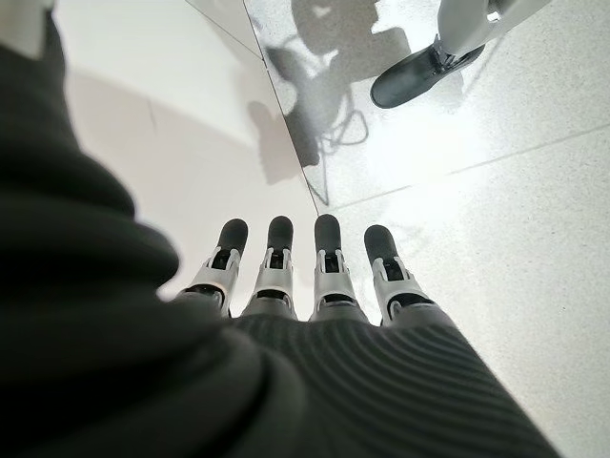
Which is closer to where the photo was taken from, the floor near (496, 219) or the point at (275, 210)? the point at (275, 210)
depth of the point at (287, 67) 581 millimetres
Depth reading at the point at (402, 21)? 527 millimetres
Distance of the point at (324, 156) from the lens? 593 millimetres
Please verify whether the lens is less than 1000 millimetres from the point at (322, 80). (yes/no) yes
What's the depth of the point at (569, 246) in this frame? 529 millimetres
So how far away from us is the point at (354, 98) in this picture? 564 millimetres
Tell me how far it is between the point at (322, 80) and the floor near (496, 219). 402 millimetres
